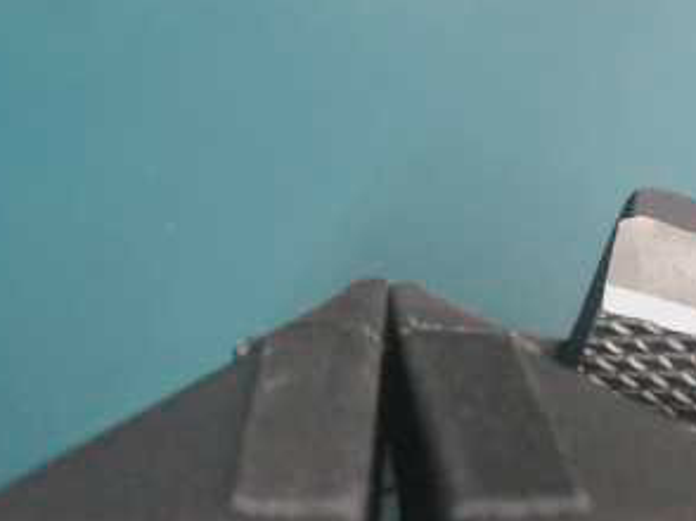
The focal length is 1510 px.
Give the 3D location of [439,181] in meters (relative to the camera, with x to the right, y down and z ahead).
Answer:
(0.017, -0.014, 0.274)

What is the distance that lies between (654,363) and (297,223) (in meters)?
0.114

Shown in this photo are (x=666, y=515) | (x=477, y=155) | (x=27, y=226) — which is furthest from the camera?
(x=477, y=155)

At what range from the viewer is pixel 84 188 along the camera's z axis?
0.264 meters

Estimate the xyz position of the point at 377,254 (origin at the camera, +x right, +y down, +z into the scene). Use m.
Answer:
(0.005, -0.001, 0.263)

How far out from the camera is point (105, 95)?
27.7cm

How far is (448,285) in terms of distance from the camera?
0.261 meters

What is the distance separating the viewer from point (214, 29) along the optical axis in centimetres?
28.9

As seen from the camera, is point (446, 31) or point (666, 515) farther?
point (446, 31)

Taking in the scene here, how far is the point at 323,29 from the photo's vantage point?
29.3 cm

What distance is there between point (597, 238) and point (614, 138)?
0.024 m

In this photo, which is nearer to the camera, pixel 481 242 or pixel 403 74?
pixel 481 242

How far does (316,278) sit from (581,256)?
4.8cm

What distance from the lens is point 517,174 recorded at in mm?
276

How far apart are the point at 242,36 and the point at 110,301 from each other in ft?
0.216

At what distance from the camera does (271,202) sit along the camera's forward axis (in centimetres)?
26.7

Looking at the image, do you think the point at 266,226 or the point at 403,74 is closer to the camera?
the point at 266,226

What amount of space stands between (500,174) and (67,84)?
3.21 inches

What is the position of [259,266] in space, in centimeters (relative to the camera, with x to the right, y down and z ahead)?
(-1.5, 0.1, 25.8)

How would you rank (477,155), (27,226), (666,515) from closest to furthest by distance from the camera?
(666,515)
(27,226)
(477,155)

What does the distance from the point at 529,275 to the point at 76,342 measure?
0.079m

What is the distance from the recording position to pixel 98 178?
26.5 centimetres

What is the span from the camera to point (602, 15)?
0.994 ft
